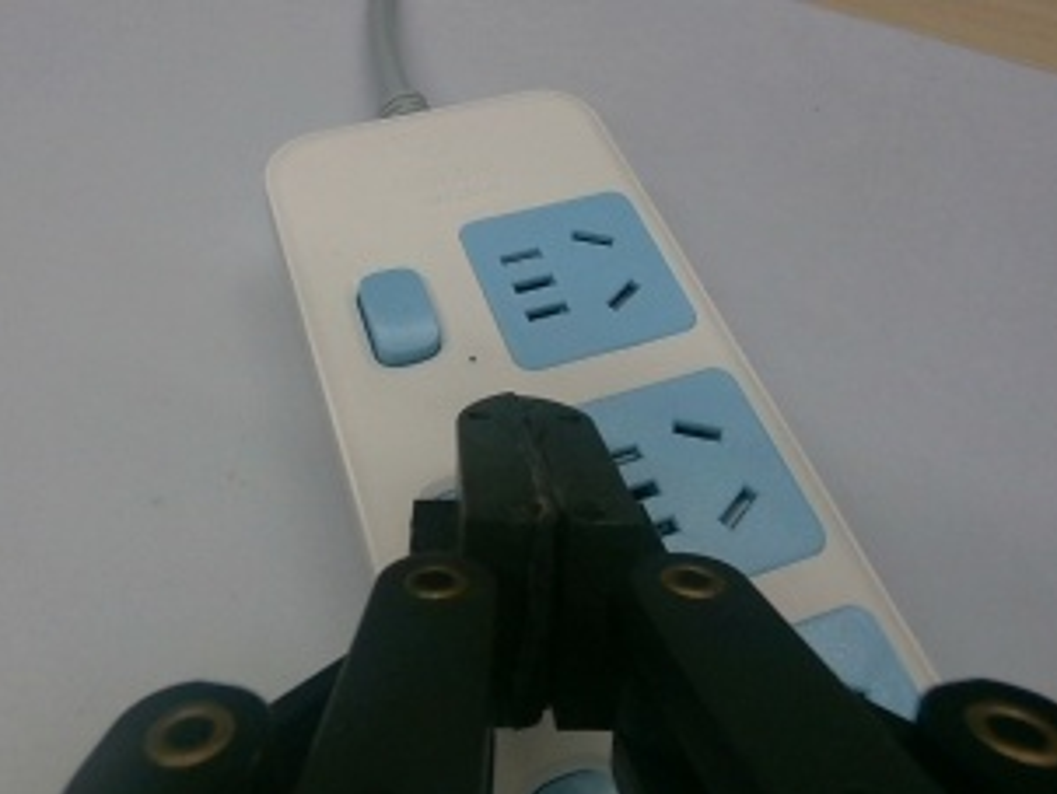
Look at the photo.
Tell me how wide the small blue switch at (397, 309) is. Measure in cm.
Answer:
1.2 centimeters.
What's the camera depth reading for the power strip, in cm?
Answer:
13.5 centimeters.
